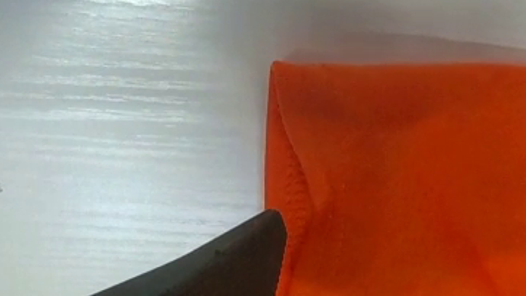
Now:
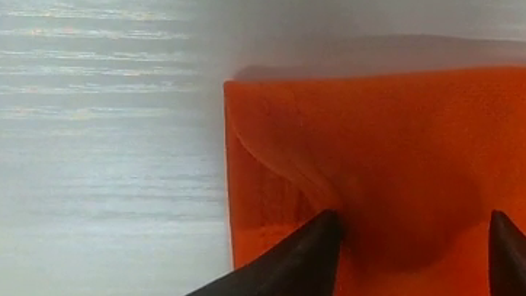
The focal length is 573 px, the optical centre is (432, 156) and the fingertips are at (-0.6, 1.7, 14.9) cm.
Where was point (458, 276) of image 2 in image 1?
[456, 239]
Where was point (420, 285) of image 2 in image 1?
[420, 244]
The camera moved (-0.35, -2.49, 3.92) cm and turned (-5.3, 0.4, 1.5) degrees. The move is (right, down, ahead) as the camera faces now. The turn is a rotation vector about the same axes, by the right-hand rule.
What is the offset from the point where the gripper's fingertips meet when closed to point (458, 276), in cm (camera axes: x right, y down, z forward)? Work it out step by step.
In image 1: (456, 239)
Lens distortion: small
Without the rotation = (456, 239) rotated by (5.3, -0.4, -1.5) degrees = (453, 185)
Disparity in y = 185 - 276 = -91 px
Pixels from centre = 185 - 156 = 29 px
Depth = (focal length * move down - pixels from centre * move ahead) / disparity = (573 * (-2.49) - 29 * 3.92) / (-91) = (-1426.77 - 113.68) / (-91) = -1540.45 / (-91) = 16.9 cm
Right of the camera = (x - centre x) * depth / focal length = (458 - 432) * 16.9 / 573 = 0.8 cm
Down from the camera = (y - centre y) * depth / focal length = (276 - 156) * 16.9 / 573 = 3.5 cm
From the fingertips = (right, down, depth) - fingertips = (0.8, 3.5, 16.9) - (-0.6, 1.7, 14.9) = (1.4, 1.8, 2.0) cm
Is that point where the fingertips would close? no
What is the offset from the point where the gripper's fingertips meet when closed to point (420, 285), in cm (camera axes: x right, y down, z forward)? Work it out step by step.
In image 1: (420, 244)
Lens distortion: small
Without the rotation = (420, 244) rotated by (5.3, -0.4, -1.5) degrees = (418, 191)
Disparity in y = 191 - 285 = -94 px
Pixels from centre = 191 - 156 = 35 px
Depth = (focal length * move down - pixels from centre * move ahead) / disparity = (573 * (-2.49) - 35 * 3.92) / (-94) = (-1426.77 - 137.2) / (-94) = -1563.97 / (-94) = 16.6 cm
Right of the camera = (x - centre x) * depth / focal length = (420 - 432) * 16.6 / 573 = -0.3 cm
Down from the camera = (y - centre y) * depth / focal length = (285 - 156) * 16.6 / 573 = 3.7 cm
From the fingertips = (right, down, depth) - fingertips = (-0.3, 3.7, 16.6) - (-0.6, 1.7, 14.9) = (0.3, 2.0, 1.7) cm
Is that point where the fingertips would close? no
